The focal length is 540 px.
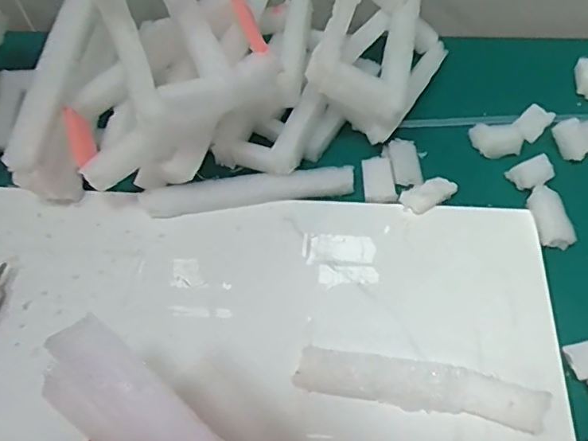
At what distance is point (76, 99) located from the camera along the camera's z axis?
1.696 feet

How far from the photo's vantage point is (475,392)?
0.418m

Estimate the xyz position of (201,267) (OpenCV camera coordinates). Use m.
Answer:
(-0.086, 0.044, 0.510)

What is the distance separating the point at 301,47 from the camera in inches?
22.90

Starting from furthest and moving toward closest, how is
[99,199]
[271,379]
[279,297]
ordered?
[99,199] → [279,297] → [271,379]

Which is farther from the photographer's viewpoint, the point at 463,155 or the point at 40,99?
the point at 463,155

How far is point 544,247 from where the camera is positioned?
1.637ft

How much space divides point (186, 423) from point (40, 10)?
0.606m

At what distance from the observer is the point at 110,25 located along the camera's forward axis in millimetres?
506

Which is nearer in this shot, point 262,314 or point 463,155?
point 262,314

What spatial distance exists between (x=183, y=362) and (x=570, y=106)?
497mm

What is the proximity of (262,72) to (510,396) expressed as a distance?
13.11 inches

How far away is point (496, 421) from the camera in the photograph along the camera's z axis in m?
0.412

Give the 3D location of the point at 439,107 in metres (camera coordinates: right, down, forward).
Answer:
(0.161, -0.125, 0.598)

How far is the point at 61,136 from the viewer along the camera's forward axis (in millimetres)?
511

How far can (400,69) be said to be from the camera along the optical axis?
1.765 ft

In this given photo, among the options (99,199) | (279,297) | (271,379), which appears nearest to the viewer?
(271,379)

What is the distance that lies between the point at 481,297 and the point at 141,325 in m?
0.300

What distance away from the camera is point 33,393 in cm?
44.9

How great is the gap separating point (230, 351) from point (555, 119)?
1.376ft

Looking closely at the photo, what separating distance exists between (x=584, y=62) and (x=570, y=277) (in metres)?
0.273

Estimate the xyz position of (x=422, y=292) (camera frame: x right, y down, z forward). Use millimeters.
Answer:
(115, 65, 486)
